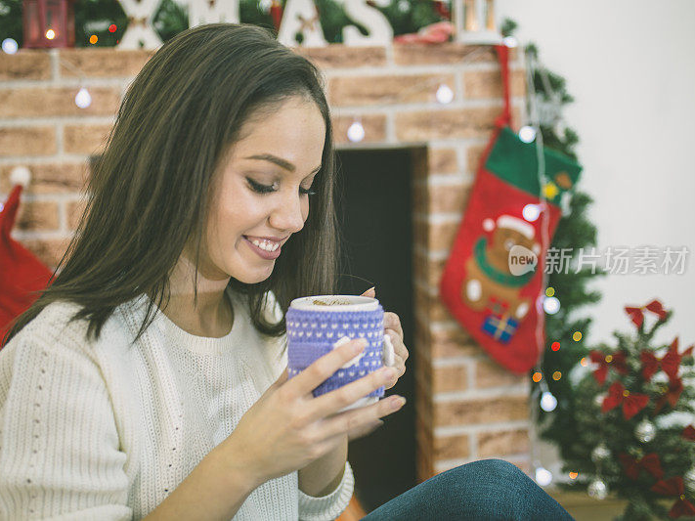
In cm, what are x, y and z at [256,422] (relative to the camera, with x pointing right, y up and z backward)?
(-10, -17, -61)

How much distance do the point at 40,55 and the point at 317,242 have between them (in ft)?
3.28

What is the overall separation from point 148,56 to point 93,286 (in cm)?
96

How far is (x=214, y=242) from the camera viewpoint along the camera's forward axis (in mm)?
768

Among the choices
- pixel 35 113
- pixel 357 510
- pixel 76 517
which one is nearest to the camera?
pixel 76 517

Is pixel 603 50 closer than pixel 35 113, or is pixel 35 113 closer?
pixel 35 113

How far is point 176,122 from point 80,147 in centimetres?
92

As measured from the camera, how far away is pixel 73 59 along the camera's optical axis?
4.82ft

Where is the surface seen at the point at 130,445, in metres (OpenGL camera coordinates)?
(-0.27, -0.23, -0.70)

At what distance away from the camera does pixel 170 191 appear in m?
0.72

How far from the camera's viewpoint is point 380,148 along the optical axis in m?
1.63

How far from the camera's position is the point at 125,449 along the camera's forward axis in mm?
700

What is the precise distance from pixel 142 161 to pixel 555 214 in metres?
1.21

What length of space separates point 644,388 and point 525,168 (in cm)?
65

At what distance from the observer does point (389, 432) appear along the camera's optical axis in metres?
1.88

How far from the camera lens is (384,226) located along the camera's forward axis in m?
1.84

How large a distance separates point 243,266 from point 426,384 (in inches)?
42.8

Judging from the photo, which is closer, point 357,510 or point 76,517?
point 76,517

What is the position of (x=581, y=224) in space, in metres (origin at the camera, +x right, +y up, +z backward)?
(0.69, 0.11, -1.73)

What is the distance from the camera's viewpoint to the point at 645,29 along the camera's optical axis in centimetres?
190

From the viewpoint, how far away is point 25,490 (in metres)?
0.61

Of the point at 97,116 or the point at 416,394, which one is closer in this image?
the point at 97,116

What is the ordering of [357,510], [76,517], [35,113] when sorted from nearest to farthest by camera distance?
1. [76,517]
2. [35,113]
3. [357,510]
